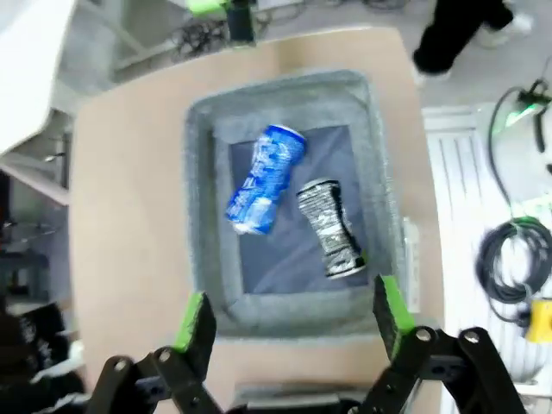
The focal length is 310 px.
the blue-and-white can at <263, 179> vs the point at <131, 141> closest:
the blue-and-white can at <263, 179>
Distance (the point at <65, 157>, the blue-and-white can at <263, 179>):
193 cm
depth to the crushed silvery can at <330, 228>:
34 cm
